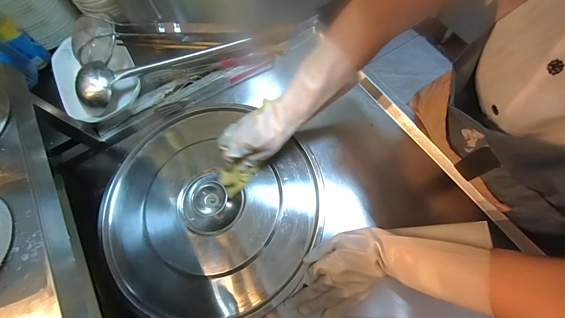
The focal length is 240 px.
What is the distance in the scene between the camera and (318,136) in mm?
482

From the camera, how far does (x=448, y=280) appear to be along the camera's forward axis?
0.941 feet

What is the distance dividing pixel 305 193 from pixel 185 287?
0.248m

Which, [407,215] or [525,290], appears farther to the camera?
[407,215]

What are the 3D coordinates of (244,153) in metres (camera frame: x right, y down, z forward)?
(-0.062, -0.008, 0.401)

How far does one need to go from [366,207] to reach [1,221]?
0.455 meters

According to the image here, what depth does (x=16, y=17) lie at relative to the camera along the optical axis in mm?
500

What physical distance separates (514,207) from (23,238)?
1.894 ft

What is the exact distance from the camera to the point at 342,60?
350mm

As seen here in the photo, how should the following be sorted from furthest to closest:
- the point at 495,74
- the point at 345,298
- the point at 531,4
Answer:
the point at 345,298, the point at 495,74, the point at 531,4

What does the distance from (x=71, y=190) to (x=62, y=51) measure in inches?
12.81

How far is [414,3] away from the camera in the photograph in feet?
1.002

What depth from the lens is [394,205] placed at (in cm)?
42.7

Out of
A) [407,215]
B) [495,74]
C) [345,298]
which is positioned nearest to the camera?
[495,74]

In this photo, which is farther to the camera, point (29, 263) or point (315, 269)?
point (315, 269)

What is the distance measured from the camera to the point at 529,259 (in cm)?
24.4

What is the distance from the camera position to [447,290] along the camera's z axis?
0.288 meters

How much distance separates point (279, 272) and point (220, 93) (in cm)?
37.8

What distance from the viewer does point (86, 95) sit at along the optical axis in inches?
19.23

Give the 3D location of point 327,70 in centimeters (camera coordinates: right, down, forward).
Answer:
(6.5, -13.0, 35.7)

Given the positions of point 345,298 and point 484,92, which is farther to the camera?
point 345,298

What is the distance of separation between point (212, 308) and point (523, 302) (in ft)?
1.241

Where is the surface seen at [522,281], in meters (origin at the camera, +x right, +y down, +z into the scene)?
(0.231, 0.118, 0.235)
